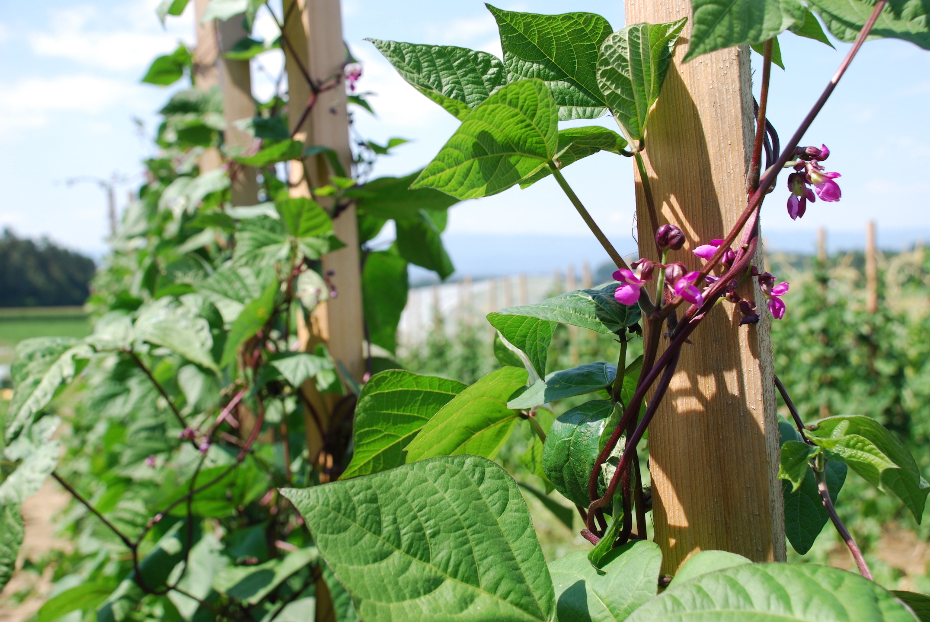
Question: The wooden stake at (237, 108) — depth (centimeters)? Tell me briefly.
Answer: Looks like 103.6 centimeters.

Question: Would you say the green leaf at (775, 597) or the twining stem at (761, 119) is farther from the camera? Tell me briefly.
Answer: The twining stem is further.

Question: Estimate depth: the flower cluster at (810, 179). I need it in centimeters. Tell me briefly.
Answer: Roughly 31.2 centimeters.

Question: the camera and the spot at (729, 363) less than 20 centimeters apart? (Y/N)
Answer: N

